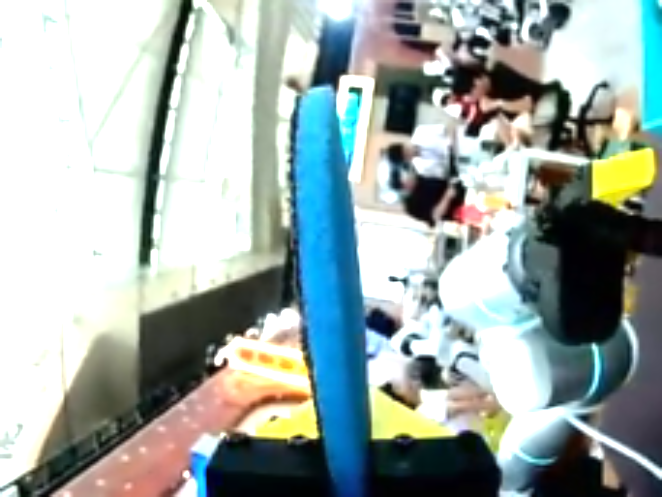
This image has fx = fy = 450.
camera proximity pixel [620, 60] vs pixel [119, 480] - pixel [620, 60]
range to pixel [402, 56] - 6.23 meters
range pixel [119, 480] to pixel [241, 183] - 4.49 meters
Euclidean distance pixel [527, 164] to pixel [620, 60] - 1.11 meters
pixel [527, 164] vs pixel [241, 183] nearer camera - pixel [527, 164]
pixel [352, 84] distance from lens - 6.52 meters
